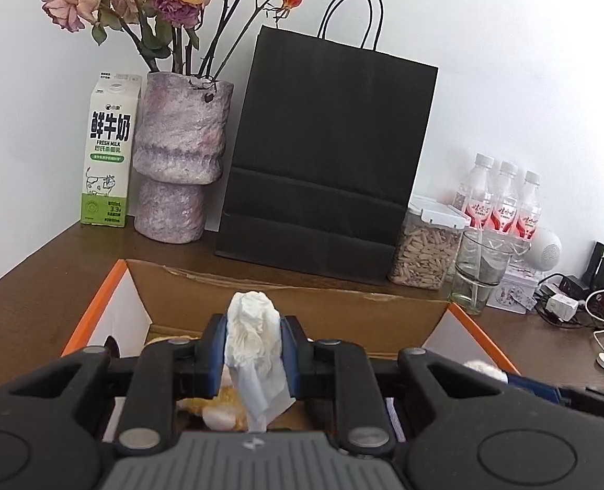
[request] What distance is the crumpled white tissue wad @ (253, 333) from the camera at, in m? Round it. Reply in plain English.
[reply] The distance from the camera to the crumpled white tissue wad @ (253, 333) is 0.14 m.
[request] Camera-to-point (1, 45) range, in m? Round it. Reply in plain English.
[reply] From the lens, point (1, 45) is about 0.50 m away.
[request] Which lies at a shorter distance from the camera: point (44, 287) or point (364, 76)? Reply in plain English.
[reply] Of point (44, 287) and point (364, 76), the one in front from the camera's view is point (44, 287).
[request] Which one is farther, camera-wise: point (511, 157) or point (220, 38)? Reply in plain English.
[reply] Comparing point (220, 38) and point (511, 157), the more distant object is point (511, 157).
